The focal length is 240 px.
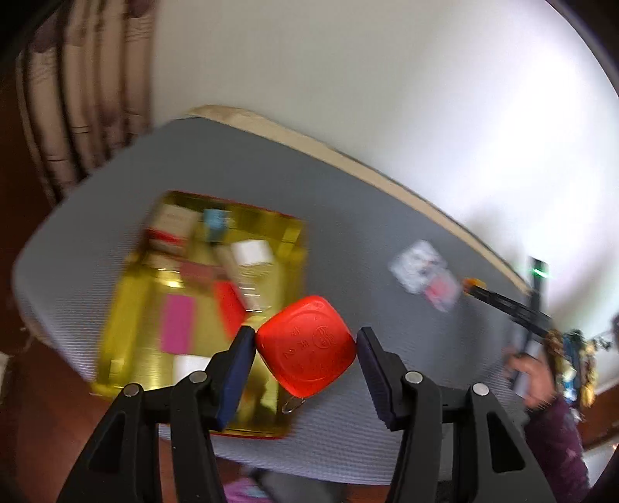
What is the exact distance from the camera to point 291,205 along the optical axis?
1.224 feet

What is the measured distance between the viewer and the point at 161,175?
0.328 m

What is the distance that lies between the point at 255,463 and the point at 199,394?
0.189 metres

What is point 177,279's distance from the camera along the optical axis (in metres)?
0.233

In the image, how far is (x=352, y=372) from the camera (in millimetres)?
257

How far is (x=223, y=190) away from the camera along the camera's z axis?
34.7 cm

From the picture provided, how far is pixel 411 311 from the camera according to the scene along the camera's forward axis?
333mm

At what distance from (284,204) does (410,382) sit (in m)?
0.335

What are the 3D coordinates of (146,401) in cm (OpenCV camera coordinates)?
(-5.7, 4.9, 6.1)

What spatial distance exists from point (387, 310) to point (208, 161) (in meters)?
0.389

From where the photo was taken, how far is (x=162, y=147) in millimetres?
365

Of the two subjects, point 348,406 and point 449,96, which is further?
point 449,96

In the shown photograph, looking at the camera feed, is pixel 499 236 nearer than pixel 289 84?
No

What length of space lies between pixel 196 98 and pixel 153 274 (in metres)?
0.589

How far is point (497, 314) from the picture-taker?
407mm

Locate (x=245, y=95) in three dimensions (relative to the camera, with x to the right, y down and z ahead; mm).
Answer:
(-155, -436, 487)

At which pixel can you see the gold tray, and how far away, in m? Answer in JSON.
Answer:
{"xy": [293, 240], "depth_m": 0.285}

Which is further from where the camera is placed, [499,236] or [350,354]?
[499,236]

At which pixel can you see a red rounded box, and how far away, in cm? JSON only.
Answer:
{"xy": [306, 346], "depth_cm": 11.3}
